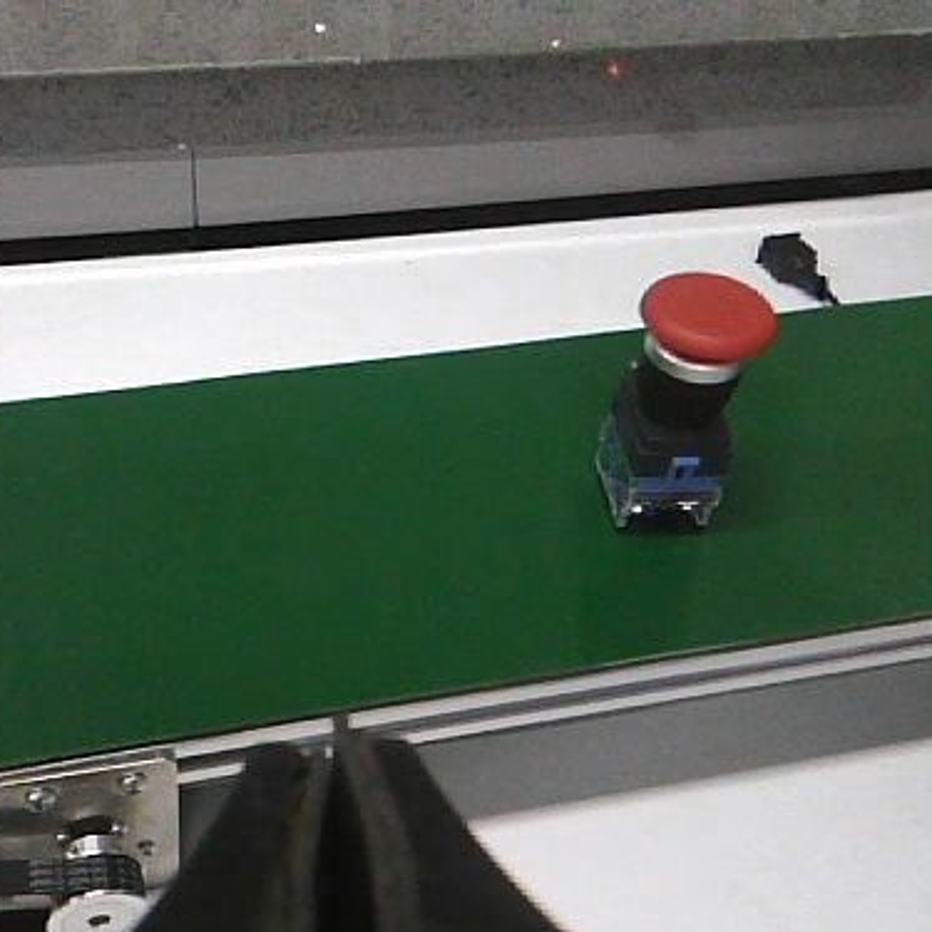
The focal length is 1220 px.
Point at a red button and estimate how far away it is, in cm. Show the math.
Pixel: (704, 316)
Edges: (644, 318), (776, 318)
Size in the image = 776 − 644 = 132 px
Physical size ≈ 3.5 cm
Depth = focal length × physical size ÷ size in the image = 1220 × 3.5 ÷ 132 = 32.3 cm
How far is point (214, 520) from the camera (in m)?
0.384
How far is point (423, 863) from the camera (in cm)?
9.2
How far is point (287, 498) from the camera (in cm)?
39.2
